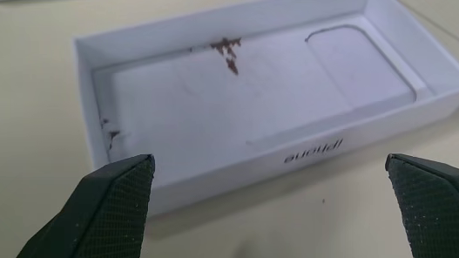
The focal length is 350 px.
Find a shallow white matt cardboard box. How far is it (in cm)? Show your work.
Pixel: (242, 94)
Opposite edges: (87, 132), (448, 54)
Size in pixels = √((448 - 87)² + (132 - 54)²) = 369 px
Actual size ≈ 21.6 cm
Depth = focal length × actual size / size in pixels = 350 × 21.6 / 369 = 20.5 cm
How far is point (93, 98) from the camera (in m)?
0.20
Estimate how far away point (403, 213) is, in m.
0.09
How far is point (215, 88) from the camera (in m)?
0.22
